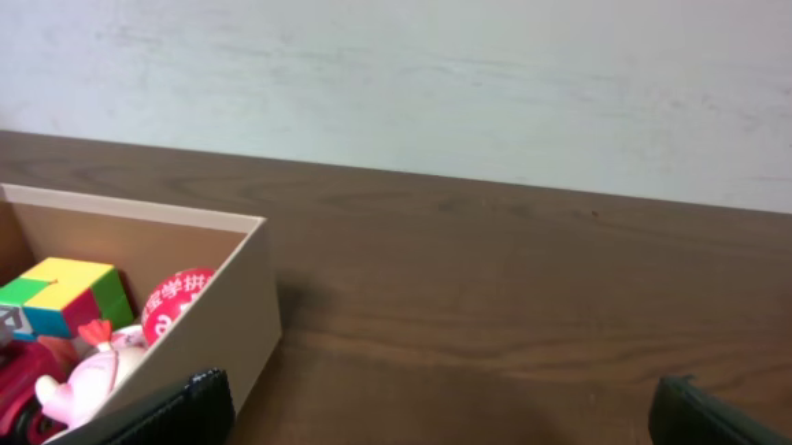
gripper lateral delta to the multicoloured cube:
Left by 0.237 m
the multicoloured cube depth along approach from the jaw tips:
0.172 m
